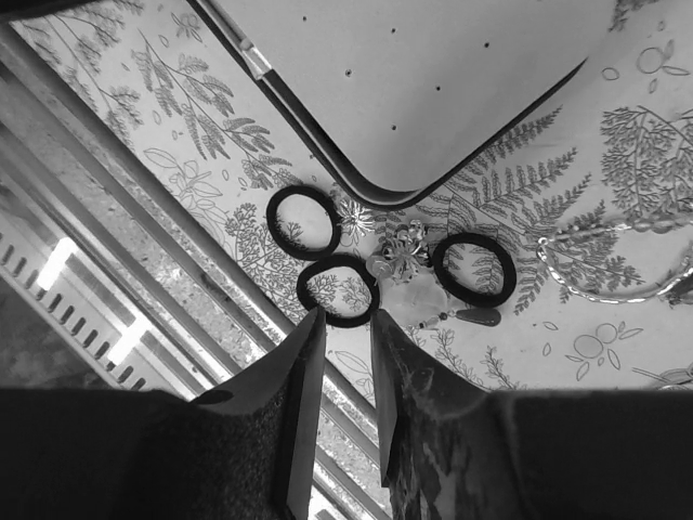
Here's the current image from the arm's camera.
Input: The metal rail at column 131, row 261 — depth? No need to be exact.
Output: It's 0.25 metres away.
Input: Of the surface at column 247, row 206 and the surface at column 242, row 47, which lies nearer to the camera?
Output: The surface at column 242, row 47 is the nearer one.
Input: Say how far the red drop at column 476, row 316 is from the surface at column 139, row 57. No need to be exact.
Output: 0.21 metres or so.
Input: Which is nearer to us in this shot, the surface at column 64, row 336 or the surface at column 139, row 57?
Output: Pretty sure it's the surface at column 139, row 57.
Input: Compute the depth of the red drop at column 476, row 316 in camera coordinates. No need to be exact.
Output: Approximately 0.20 metres.
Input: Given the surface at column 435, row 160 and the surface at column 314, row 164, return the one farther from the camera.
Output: The surface at column 314, row 164 is further away.
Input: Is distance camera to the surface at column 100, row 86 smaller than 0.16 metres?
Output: Nope.
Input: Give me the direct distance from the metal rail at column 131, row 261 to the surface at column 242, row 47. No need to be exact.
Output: Approximately 0.15 metres.
